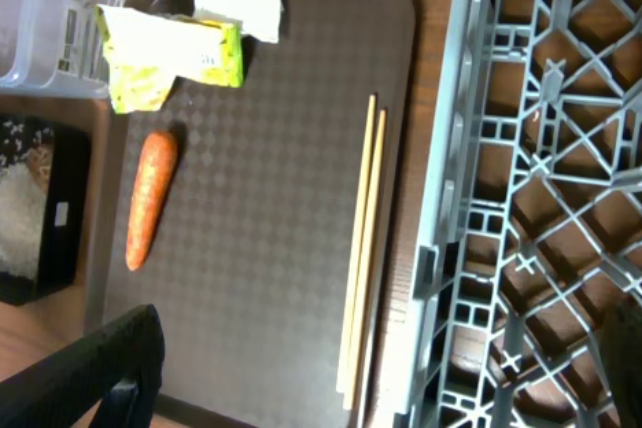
[request] Does the orange carrot show up to the right of the hand in the frame? Format: JSON
[reply] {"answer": false}
[request] Which way — right or left — should the gripper move to line up with the brown serving tray near (x=243, y=276)? Format: JSON
[reply] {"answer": "left"}
[request] Which direction on screen, down or up, brings the orange carrot to the brown serving tray near (x=243, y=276)? Format: JSON
[reply] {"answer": "down"}
